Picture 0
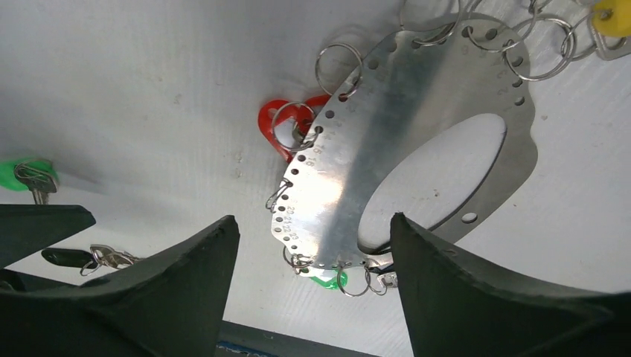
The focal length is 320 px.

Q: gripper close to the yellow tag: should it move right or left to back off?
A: left
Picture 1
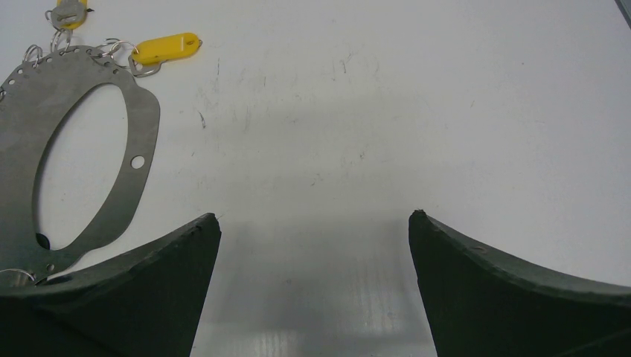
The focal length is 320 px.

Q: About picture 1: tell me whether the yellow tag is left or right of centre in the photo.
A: left
